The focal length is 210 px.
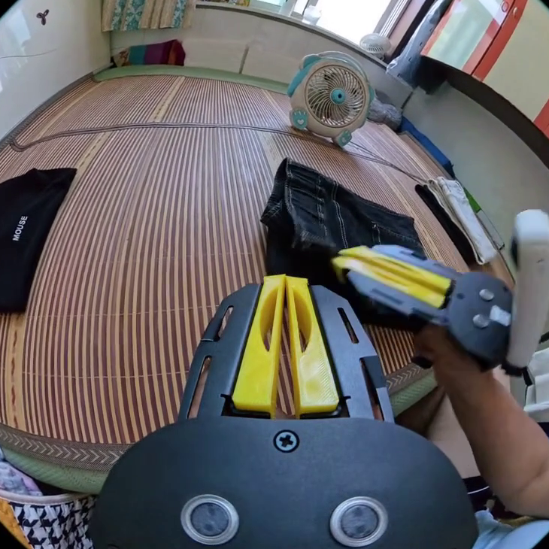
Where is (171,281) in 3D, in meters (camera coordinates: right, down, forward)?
(-0.151, 0.010, 0.291)

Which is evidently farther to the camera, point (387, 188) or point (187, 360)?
point (387, 188)

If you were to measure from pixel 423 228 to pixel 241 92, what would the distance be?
1.102 metres

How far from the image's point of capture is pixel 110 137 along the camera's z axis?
0.437 metres

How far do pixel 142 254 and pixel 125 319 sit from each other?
11.0 cm

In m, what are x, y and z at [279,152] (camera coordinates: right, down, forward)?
(0.013, -0.363, 0.574)

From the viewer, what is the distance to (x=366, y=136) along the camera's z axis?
1.033 metres

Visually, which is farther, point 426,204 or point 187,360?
point 426,204

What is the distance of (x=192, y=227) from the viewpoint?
0.351 meters

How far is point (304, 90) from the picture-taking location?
0.601 meters

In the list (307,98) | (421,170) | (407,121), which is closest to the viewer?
(307,98)

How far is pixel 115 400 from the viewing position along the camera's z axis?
0.190 meters

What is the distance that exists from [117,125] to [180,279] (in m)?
0.631

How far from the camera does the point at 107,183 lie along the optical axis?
35.2 cm

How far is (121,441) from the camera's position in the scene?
6.59 inches

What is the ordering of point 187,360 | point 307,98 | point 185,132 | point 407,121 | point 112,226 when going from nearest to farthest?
1. point 187,360
2. point 112,226
3. point 185,132
4. point 307,98
5. point 407,121

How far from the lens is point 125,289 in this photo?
0.264 m

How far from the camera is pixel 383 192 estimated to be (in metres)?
0.660

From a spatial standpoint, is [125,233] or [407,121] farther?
[407,121]

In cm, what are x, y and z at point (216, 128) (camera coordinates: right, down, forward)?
(-18.3, -45.8, 56.8)

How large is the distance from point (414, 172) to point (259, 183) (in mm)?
1035

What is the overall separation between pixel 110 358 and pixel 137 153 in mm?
481

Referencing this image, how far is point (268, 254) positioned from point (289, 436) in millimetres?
314
